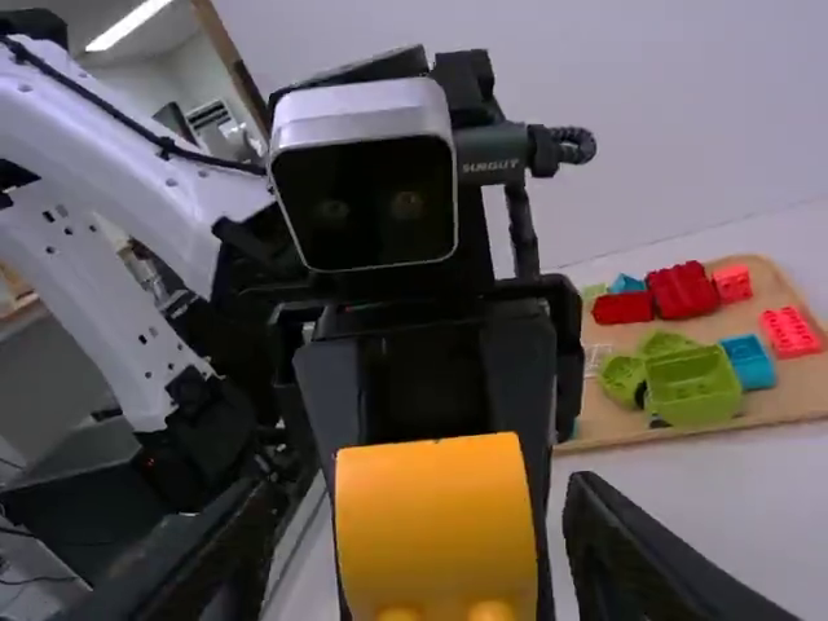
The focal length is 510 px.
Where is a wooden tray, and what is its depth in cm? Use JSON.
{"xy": [789, 392], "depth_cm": 41.2}
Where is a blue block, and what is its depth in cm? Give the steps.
Position in the image: (749, 361)
Edges: (738, 337), (764, 388)
Size in the image = √((764 - 738)² + (388 - 337)²) = 57 px
Physical size ≈ 5.2 cm
Distance = focal length × physical size / size in the image = 510 × 5.2 / 57 = 46.5 cm
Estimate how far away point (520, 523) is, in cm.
8.0
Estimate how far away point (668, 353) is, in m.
0.45
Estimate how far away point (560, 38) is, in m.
0.63
